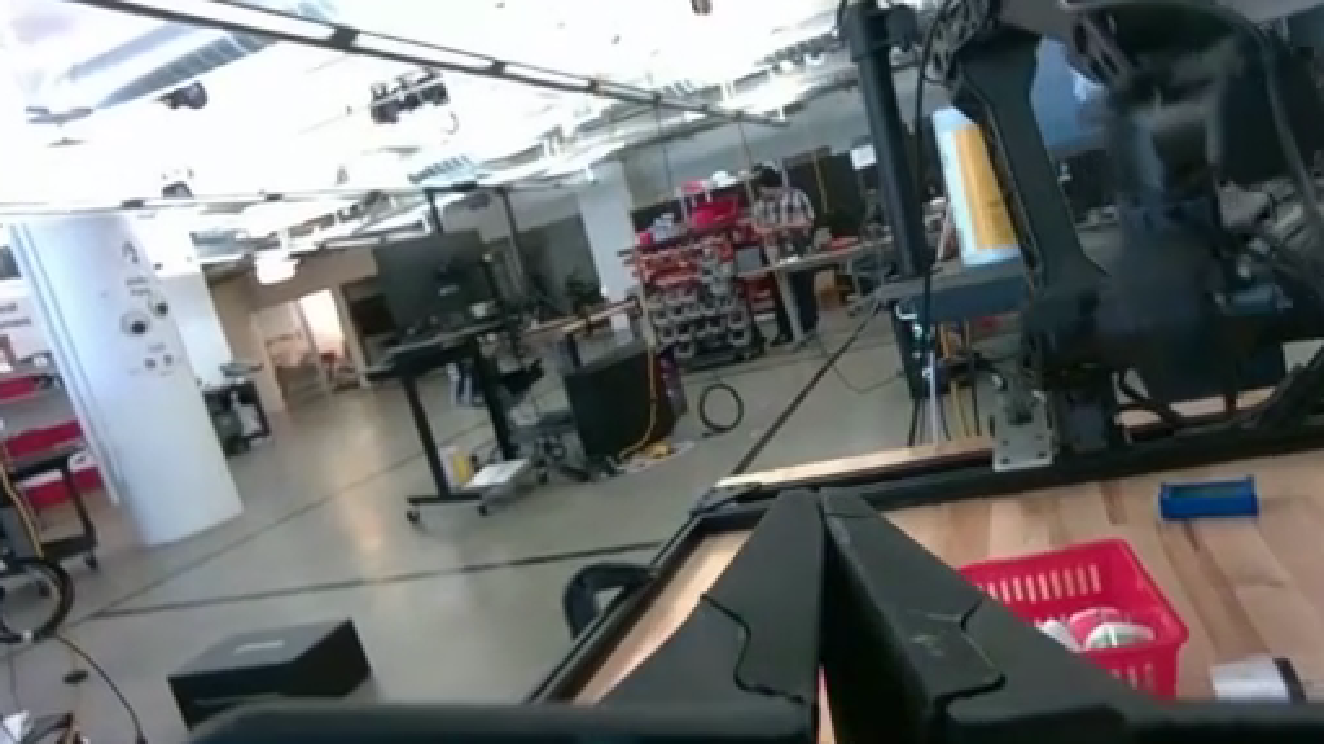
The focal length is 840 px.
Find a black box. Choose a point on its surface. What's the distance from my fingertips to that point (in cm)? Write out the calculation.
Where the fingertips would meet: pixel (818, 522), depth ~ 11.0 cm
Black box: pixel (299, 662), depth ~ 256.8 cm
Forward = object depth - fingertip depth = 256.8 - 11.0 = 245.8 cm
Right of the fingertips ~ -137.2 cm
Down from the fingertips ~ 86.3 cm
Straight-line distance = sqrt(forward**2 + right**2 + down**2) = sqrt(245.8**2 + (-137.2)**2 + 86.3**2) = 294.4 cm
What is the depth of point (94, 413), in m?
4.641
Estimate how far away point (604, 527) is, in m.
3.523
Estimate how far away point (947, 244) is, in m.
1.192
